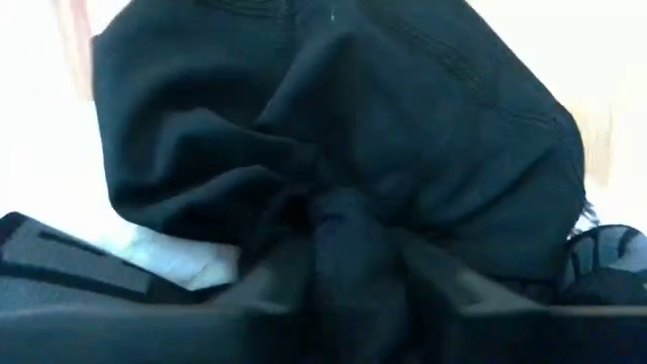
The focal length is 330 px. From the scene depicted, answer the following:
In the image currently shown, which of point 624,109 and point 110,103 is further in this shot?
point 624,109

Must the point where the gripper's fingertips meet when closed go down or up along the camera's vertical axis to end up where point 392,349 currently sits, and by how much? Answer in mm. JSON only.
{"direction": "down", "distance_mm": 25}

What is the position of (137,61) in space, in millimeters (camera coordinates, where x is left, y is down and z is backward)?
(52, -34, -90)

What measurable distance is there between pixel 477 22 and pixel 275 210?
0.294 feet

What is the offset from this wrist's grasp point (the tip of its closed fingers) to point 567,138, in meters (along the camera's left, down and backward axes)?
(-0.072, -0.035, 0.000)

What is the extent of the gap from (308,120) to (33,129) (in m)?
0.100

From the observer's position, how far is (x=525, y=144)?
10.5 centimetres

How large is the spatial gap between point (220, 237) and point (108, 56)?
0.199 ft

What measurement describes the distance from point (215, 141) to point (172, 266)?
0.144ft

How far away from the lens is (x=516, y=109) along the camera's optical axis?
0.106 m

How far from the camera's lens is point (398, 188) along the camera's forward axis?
0.331ft

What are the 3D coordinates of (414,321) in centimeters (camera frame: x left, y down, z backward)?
(-2.2, 3.4, -8.1)

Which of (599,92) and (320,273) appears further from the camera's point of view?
(599,92)

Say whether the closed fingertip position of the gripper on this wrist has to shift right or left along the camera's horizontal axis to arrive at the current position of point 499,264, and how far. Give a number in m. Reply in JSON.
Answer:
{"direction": "right", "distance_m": 0.045}

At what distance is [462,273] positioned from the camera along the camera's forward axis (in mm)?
71

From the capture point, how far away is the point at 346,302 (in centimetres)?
8.5

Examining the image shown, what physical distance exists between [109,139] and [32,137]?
0.050m

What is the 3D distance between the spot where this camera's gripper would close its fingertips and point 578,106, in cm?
10.6

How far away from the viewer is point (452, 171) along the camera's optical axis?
10.2 centimetres

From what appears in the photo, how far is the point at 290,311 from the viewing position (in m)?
0.058

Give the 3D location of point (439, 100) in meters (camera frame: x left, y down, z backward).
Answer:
(-0.035, -0.026, -0.101)

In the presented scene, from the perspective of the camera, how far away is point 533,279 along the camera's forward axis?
0.105 m

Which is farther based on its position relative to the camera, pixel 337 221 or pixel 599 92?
pixel 599 92

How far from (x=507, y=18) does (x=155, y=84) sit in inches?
4.97

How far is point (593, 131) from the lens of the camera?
0.132 m
